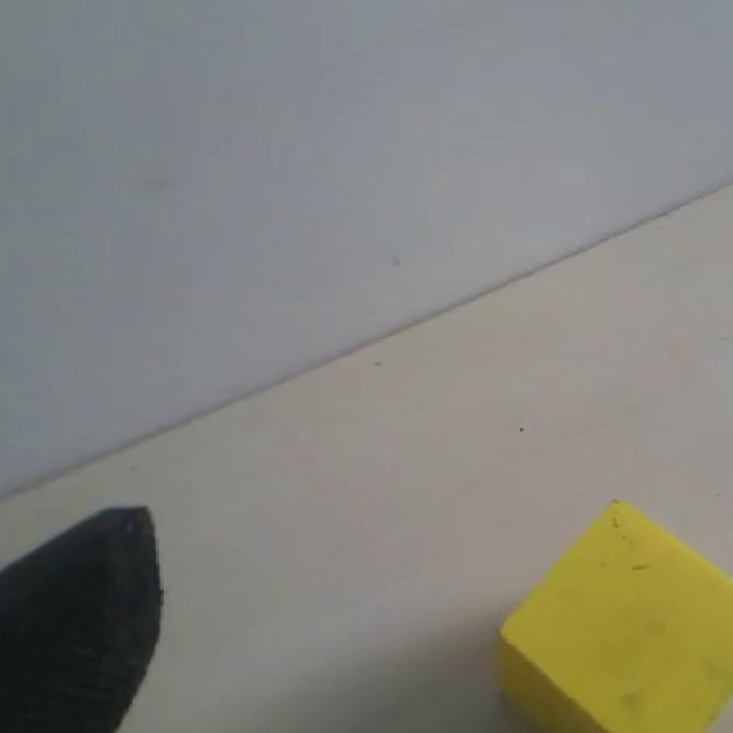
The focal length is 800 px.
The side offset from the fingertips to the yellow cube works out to 0.039 m right.
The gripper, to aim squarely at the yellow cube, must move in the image down.
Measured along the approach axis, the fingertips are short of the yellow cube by 0.084 m.
